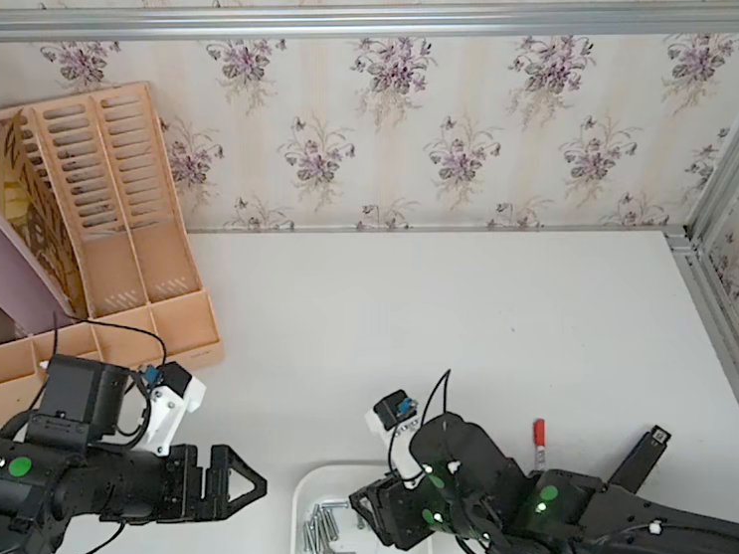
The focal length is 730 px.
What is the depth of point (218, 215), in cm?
124.7
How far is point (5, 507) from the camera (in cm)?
49.1
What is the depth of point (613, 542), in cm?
54.6
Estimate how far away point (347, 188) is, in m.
1.210
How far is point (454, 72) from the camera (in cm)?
106.4
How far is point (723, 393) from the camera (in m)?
1.037
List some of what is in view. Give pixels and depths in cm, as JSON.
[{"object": "patterned brown book", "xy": [28, 203], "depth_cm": 99.4}, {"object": "black rectangular object", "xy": [642, 458], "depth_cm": 97.5}]
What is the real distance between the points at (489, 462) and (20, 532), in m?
0.371
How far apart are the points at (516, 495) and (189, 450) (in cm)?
29.1
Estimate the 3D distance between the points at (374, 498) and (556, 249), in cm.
67.3
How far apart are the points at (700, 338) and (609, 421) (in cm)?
23.3
